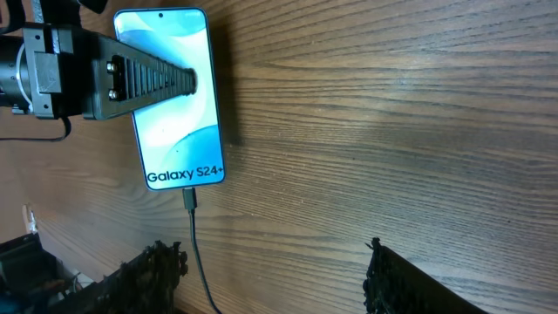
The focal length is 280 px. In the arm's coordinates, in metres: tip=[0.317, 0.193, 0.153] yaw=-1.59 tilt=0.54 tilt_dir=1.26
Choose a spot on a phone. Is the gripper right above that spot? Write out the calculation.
Phone: pixel (177, 126)
Where the gripper would land: (378, 151)
Error right in the picture ≈ -0.165 m
Error up in the picture ≈ 0.014 m
Picture right, in the arm's axes = (cos(yaw), sin(yaw)) = (cos(-1.59), sin(-1.59)) = (-0.019, -1.000)
Picture up, in the arm's axes = (-sin(yaw), cos(yaw)) = (1.000, -0.019)
Move = error right × picture right + error up × picture up = -0.165 × (-0.019, -1.000) + 0.014 × (1.000, -0.019) = (0.017, 0.165) m
New position = tip + move = (0.317, 0.193) + (0.017, 0.165) = (0.334, 0.358) m
Distance to move = √(0.017² + 0.165²) = 0.166 m
Lined up (within 0.02 m)? 0.166 ≥ 0.02, so no
